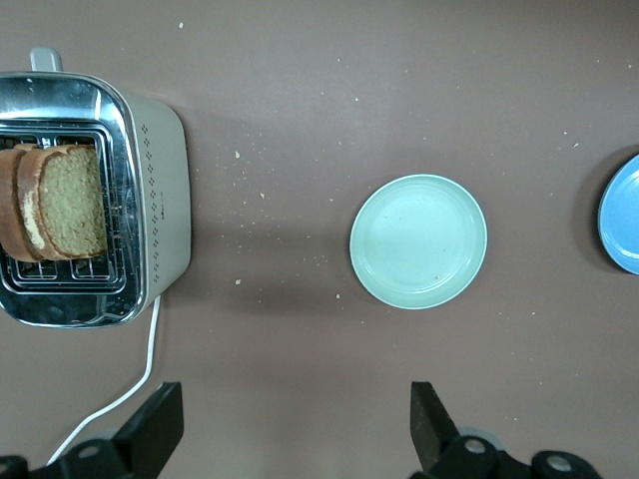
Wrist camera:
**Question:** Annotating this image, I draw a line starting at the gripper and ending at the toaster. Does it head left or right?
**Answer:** left

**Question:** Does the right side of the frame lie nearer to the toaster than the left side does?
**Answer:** no

